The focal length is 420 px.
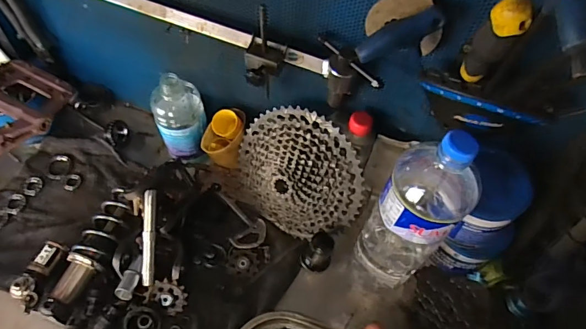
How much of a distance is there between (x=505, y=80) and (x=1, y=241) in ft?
2.258

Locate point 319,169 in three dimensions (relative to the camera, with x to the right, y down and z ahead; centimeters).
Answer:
(3.6, 0.7, 56.3)

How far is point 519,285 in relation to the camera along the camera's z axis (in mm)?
575

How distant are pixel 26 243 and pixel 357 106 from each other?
0.520 metres

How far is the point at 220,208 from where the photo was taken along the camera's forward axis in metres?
0.671

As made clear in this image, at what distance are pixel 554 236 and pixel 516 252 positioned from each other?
0.167 feet

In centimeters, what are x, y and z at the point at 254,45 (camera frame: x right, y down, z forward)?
(-4.6, -14.0, 49.5)

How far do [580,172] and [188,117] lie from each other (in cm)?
51.1

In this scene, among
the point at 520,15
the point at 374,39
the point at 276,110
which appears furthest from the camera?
the point at 276,110

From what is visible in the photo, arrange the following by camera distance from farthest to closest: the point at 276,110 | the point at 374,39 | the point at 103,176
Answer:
1. the point at 103,176
2. the point at 276,110
3. the point at 374,39

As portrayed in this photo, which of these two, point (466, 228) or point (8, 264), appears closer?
point (466, 228)

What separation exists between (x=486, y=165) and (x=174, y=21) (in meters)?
0.412

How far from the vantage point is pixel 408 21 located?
39.5cm

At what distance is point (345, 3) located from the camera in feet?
1.510

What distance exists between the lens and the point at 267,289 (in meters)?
0.602

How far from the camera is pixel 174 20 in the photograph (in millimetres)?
521

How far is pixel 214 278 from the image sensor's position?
1.969 feet

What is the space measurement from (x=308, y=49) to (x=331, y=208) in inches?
8.56

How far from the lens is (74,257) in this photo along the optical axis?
567mm

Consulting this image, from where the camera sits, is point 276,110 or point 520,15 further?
point 276,110

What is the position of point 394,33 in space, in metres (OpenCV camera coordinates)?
(0.097, -0.125, 0.401)

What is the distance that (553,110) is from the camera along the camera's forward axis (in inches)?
16.65

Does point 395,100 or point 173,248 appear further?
point 173,248
